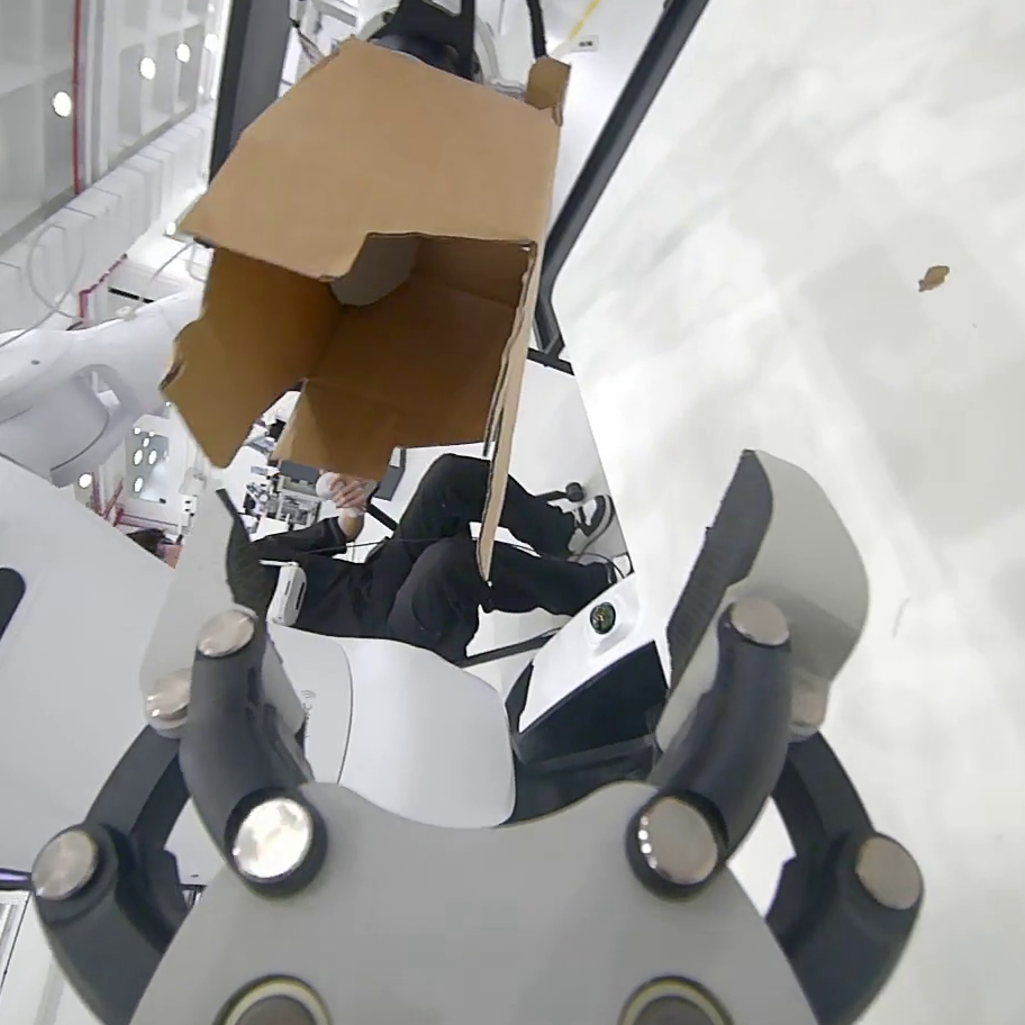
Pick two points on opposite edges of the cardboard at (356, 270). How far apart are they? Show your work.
Physical span ≈ 14.6 cm
Edge pixels: (326, 467), (391, 52)
Apparent span = √((391 − 326)² + (467 − 52)²) = 420 px
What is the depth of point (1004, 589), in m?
0.190
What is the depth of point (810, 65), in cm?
33.9
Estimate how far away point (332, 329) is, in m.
0.211
